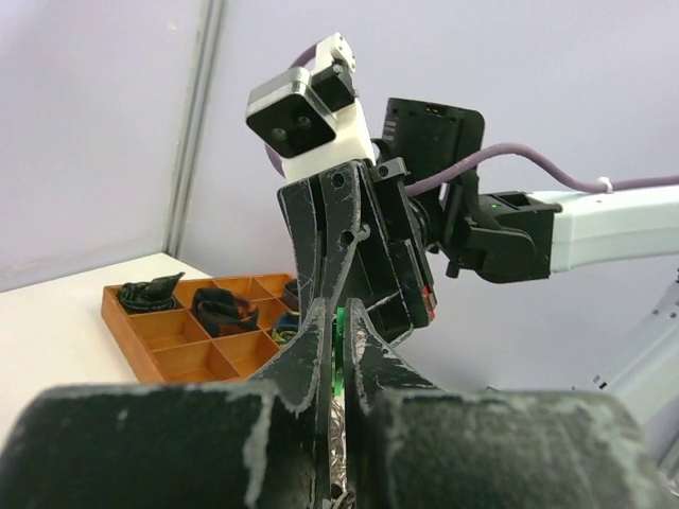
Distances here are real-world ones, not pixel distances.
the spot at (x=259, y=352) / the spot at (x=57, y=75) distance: 49.4 cm
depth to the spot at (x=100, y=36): 61.8 cm
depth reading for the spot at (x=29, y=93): 56.1 cm
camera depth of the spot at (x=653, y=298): 63.4 cm
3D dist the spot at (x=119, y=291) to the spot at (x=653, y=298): 80.6 cm
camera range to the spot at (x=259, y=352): 62.6 cm
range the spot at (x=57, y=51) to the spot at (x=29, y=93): 7.2 cm
